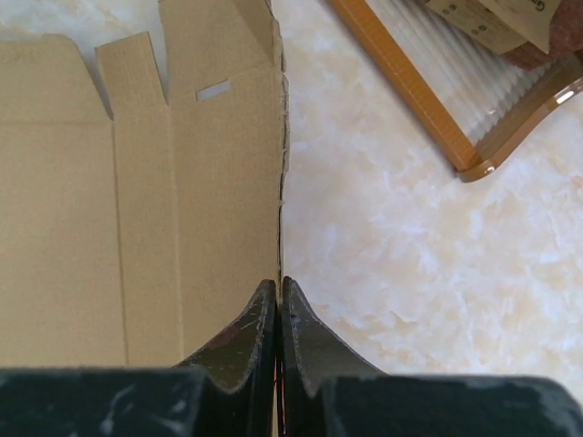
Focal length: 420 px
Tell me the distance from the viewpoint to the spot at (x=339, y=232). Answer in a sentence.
It's about 32.7 cm away.
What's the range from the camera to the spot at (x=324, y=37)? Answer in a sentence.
That's 32.9 cm.
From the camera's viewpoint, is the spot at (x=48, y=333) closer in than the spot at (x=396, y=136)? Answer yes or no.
Yes.
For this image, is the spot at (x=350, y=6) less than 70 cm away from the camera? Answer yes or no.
Yes.
